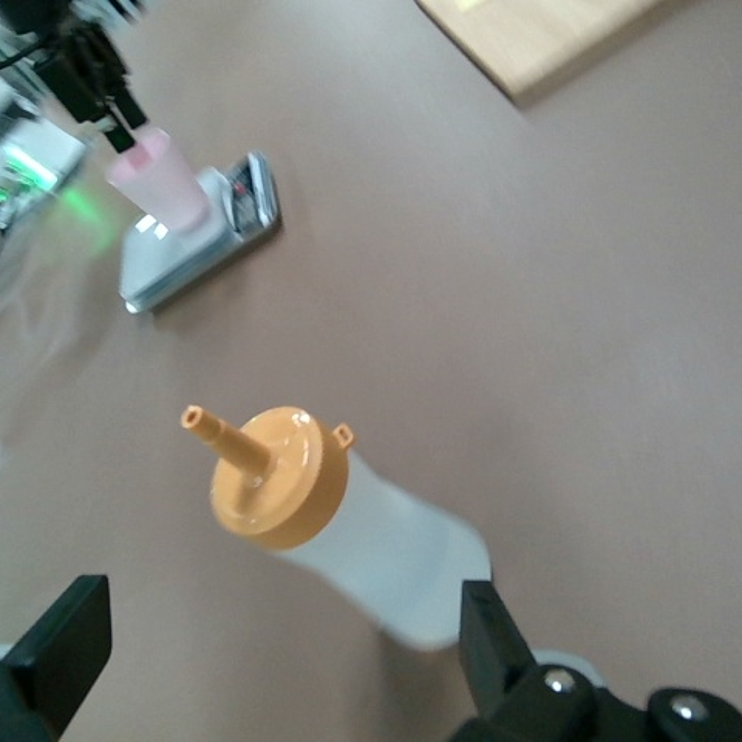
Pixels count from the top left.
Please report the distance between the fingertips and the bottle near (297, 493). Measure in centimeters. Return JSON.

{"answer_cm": 5}

